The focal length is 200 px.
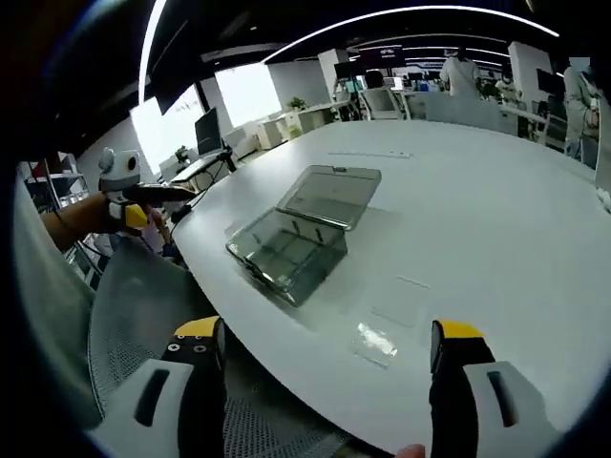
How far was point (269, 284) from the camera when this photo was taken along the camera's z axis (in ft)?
0.816

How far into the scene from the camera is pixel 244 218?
46.6cm

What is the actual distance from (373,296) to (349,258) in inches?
2.91

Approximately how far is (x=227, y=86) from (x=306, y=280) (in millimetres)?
5027

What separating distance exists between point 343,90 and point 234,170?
372.6cm

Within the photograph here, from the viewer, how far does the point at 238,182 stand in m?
0.716

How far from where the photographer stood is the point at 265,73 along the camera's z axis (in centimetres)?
380.5

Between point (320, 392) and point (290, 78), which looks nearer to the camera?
point (320, 392)

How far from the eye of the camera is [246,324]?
234mm

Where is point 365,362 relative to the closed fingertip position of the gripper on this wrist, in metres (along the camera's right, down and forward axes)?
(0.032, 0.075, 0.040)

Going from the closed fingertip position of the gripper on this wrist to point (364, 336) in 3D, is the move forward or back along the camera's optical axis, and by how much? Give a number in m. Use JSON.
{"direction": "forward", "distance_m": 0.064}

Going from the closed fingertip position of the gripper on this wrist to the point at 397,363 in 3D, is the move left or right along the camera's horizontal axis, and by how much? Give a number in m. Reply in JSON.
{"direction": "right", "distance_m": 0.063}

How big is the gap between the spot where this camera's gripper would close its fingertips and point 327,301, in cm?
11.5

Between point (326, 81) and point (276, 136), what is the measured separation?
2.918m

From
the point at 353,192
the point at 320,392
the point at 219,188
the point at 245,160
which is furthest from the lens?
the point at 245,160

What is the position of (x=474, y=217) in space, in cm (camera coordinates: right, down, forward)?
(26.3, -2.6, 27.5)

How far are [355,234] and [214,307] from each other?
0.258m

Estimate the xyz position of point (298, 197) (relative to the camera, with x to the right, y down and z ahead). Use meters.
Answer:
(-0.044, -0.066, 0.372)

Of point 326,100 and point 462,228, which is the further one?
point 326,100

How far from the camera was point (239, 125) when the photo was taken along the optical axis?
391.6cm

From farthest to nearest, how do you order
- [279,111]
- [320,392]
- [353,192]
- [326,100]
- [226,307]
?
[326,100] > [279,111] > [353,192] > [226,307] > [320,392]

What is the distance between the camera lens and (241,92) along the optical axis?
359.3cm

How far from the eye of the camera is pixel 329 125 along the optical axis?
1235mm

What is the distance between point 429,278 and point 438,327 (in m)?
0.156

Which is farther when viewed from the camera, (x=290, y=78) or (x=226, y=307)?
(x=290, y=78)

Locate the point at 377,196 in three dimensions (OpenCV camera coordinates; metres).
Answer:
(0.114, -0.074, 0.394)

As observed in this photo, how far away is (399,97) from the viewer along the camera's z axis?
5.433 feet
